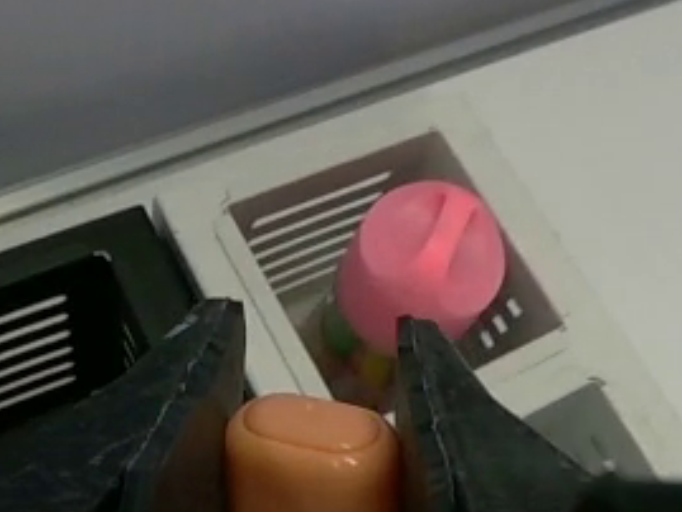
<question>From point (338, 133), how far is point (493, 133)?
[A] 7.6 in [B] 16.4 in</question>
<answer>A</answer>
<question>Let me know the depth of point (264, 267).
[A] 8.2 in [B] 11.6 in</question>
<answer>B</answer>
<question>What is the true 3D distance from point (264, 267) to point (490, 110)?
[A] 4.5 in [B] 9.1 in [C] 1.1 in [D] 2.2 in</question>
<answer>B</answer>
